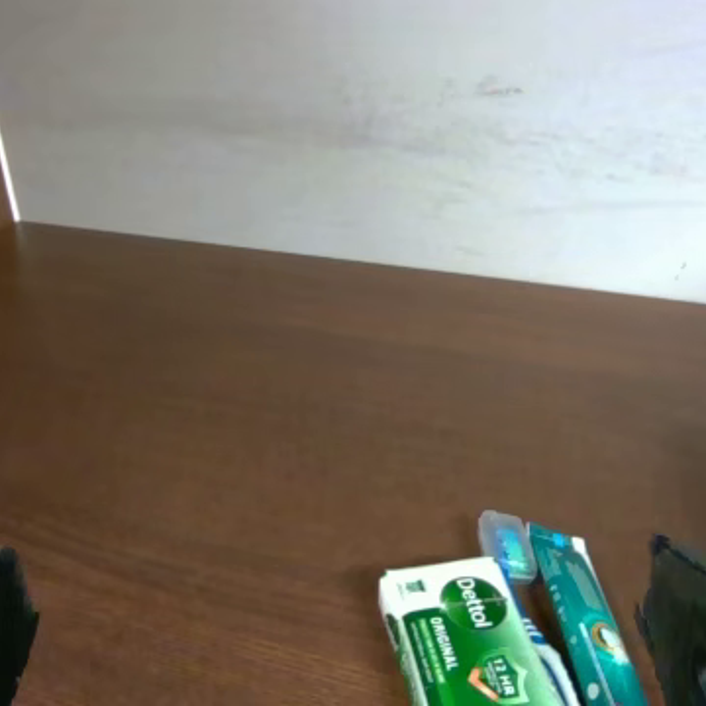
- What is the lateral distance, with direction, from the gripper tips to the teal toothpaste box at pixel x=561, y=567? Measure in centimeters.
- That's 10.2 cm to the right.
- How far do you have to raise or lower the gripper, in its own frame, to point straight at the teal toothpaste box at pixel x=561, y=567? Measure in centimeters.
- It's 14.8 cm down.
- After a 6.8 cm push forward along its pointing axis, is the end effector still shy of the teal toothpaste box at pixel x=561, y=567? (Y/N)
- Y
